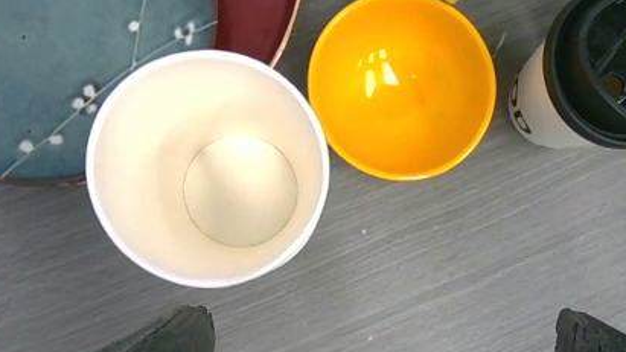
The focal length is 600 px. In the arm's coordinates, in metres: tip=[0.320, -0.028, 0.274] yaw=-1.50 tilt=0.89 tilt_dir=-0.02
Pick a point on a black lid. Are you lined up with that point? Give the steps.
Black lid: at (623, 51)
Going straight down, the gripper lands at: (341, 275)
Error right in the image ≈ 0.140 m
Error up in the image ≈ 0.118 m
Image right, in the arm's axes = (cos(yaw), sin(yaw)) = (cos(-1.50), sin(-1.50)) = (0.071, -0.997)
Image up, in the arm's axes = (-sin(yaw), cos(yaw)) = (0.997, 0.071)
Move = error right × image right + error up × image up = 0.140 × (0.071, -0.997) + 0.118 × (0.997, 0.071) = (0.128, -0.131) m
Target = tip + move = (0.320, -0.028) + (0.128, -0.131) = (0.448, -0.159) m
Distance to move = √(0.128² + (-0.131)²) = 0.183 m
Lined up (within 0.02 m)? 0.183 ≥ 0.02, so no
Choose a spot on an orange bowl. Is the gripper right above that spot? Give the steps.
Orange bowl: at (402, 75)
Going straight down, the gripper lands at: (341, 275)
Error right in the image ≈ 0.039 m
Error up in the image ≈ 0.131 m
Image right, in the arm's axes = (cos(yaw), sin(yaw)) = (cos(-1.50), sin(-1.50)) = (0.071, -0.997)
Image up, in the arm's axes = (-sin(yaw), cos(yaw)) = (0.997, 0.071)
Move = error right × image right + error up × image up = 0.039 × (0.071, -0.997) + 0.131 × (0.997, 0.071) = (0.133, -0.030) m
Target = tip + move = (0.320, -0.028) + (0.133, -0.030) = (0.453, -0.058) m
Distance to move = √(0.133² + (-0.030)²) = 0.136 m
Lined up (within 0.02 m)? 0.136 ≥ 0.02, so no
